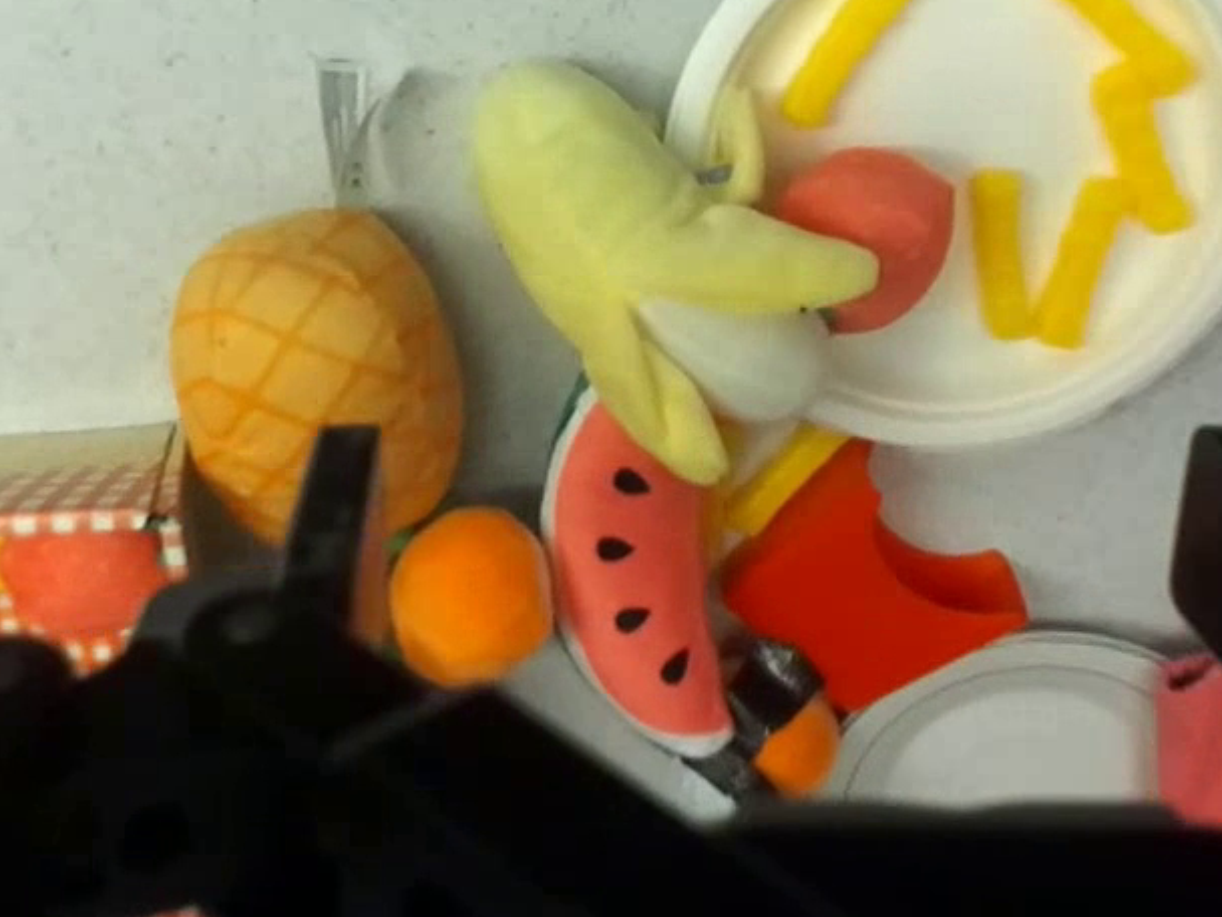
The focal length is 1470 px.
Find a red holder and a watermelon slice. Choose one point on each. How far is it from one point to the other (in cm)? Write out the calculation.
Red holder: pixel (861, 582), depth: about 46.3 cm
Watermelon slice: pixel (636, 594), depth: about 44.5 cm
Offset in the image plane: about 7.3 cm
Depth offset = 46.3 - 44.5 = 1.8 cm
Distance = sqrt(offset in the image plane^2 + depth offset^2) = sqrt(7.3^2 + 1.8^2) = 7.5 cm
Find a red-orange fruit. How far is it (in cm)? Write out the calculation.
Position in the image: (881, 234)
Edges: (838, 153), (916, 305)
Apparent size = sqrt((916 - 838)^2 + (305 - 153)^2) = 171 px
Real size: about 4.6 cm
Distance from the camera = focal length * real size / apparent size = 1470 * 4.6 / 171 = 39.5 cm
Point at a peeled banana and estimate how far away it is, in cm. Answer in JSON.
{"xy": [577, 194], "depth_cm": 38.8}
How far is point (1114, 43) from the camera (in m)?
0.414
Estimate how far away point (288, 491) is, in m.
0.405
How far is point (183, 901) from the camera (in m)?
0.118
